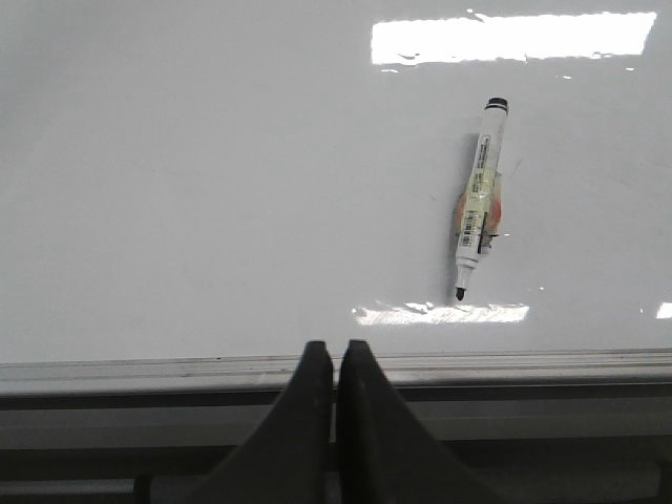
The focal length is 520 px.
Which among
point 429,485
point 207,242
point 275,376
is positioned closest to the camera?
point 429,485

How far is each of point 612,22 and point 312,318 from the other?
0.314 m

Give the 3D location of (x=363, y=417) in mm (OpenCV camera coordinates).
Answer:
(4, 29, 82)

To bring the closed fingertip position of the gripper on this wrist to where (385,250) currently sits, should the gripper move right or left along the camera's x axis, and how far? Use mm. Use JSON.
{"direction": "right", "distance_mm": 33}

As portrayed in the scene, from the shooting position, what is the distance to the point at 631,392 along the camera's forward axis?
0.343 m

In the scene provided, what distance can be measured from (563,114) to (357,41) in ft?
0.519

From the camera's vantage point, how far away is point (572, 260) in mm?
346

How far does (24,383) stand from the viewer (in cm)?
32.6

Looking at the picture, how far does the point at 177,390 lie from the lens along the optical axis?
0.325 meters

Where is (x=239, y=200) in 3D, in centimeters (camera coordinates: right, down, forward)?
(-6.6, -2.1, 35.5)

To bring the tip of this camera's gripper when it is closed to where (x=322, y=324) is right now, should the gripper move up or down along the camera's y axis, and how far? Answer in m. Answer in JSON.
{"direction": "down", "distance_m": 0.028}

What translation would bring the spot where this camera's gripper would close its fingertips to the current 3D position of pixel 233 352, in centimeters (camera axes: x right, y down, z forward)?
(-6.5, 4.4, 21.4)

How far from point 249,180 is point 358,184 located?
0.249 feet

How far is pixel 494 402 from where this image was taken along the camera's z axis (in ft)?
1.119

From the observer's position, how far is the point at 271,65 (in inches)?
15.05

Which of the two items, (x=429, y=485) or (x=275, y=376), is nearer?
(x=429, y=485)

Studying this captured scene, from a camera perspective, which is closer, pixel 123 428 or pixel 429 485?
pixel 429 485

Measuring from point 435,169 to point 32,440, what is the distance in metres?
0.321

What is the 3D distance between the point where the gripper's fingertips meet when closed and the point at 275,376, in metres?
0.215

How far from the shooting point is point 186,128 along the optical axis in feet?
1.209

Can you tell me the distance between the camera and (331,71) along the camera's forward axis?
38.1 cm

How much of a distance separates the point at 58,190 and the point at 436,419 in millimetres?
299

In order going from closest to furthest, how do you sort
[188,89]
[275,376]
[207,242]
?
[275,376] < [207,242] < [188,89]

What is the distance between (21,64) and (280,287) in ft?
0.824

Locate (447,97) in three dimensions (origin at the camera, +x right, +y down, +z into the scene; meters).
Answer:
(0.081, -0.097, 0.376)

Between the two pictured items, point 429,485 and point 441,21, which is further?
point 441,21

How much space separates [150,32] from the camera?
0.388 metres
